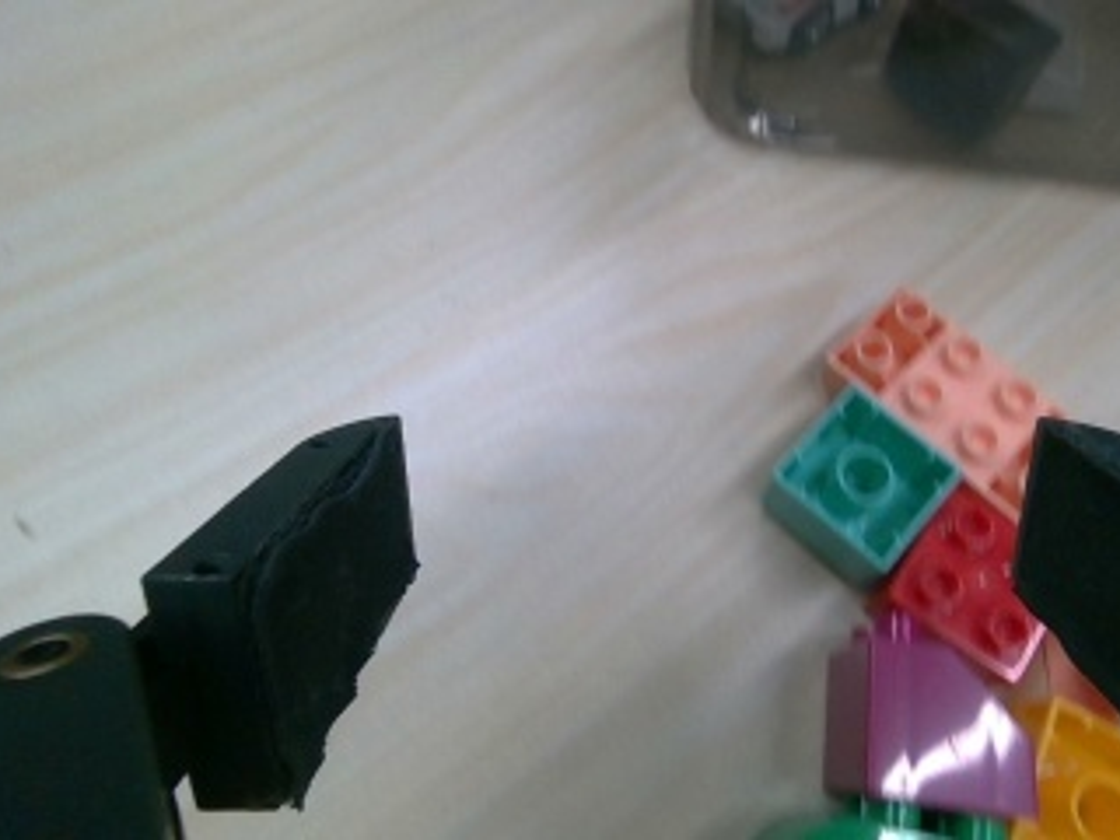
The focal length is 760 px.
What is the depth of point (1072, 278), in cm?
22.2
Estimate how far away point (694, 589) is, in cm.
18.2
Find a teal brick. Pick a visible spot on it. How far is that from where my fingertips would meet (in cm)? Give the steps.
Where the fingertips would meet: pixel (711, 470), depth ≈ 11.4 cm
Teal brick: pixel (862, 484), depth ≈ 17.9 cm
Forward = object depth − fingertip depth = 17.9 − 11.4 = 6.5 cm
Right of the fingertips ≈ 4.1 cm
Down from the fingertips ≈ 0.8 cm
Total distance = √(forward² + right² + down²) = √(6.5² + 4.1² + 0.8²) = 7.7 cm
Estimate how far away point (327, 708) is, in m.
0.074
